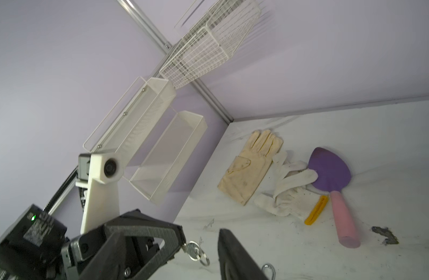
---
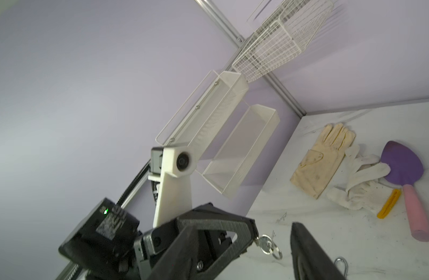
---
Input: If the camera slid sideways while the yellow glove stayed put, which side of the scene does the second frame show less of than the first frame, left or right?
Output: Right
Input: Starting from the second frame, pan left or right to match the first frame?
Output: Right
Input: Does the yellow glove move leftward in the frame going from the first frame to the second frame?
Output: No
